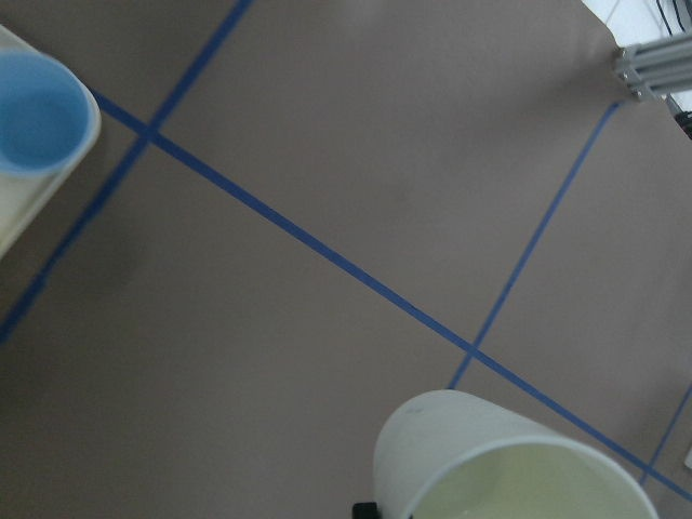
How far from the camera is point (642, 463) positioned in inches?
27.94

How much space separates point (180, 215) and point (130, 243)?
0.148 feet

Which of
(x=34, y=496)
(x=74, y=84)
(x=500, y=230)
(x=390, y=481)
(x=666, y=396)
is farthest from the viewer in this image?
(x=666, y=396)

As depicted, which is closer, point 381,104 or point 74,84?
point 74,84

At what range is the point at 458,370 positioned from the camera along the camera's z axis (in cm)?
55.9

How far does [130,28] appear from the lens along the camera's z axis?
0.39 meters

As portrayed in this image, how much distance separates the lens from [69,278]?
393mm

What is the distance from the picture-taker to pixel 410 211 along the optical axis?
51.0cm

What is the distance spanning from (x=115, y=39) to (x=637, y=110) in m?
0.59

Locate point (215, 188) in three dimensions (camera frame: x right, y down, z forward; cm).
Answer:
(-11.2, -6.3, 43.0)

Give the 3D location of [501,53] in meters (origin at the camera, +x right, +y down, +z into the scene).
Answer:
(0.163, -0.221, 0.531)

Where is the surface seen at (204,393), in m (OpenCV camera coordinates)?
(-0.126, 0.116, 0.447)

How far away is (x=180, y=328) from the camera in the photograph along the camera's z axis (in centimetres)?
43.2

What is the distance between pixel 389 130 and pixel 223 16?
0.18m

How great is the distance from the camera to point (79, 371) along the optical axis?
40.4 centimetres

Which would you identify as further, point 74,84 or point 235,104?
point 235,104

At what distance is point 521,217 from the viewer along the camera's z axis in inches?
22.39

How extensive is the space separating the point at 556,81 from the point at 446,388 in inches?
14.38

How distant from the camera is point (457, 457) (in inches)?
5.36

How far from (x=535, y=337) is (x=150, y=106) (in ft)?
1.57

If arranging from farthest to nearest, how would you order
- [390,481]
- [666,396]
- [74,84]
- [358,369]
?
1. [666,396]
2. [358,369]
3. [74,84]
4. [390,481]

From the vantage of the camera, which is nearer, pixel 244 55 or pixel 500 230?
pixel 244 55

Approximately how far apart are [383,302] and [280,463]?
18.5cm
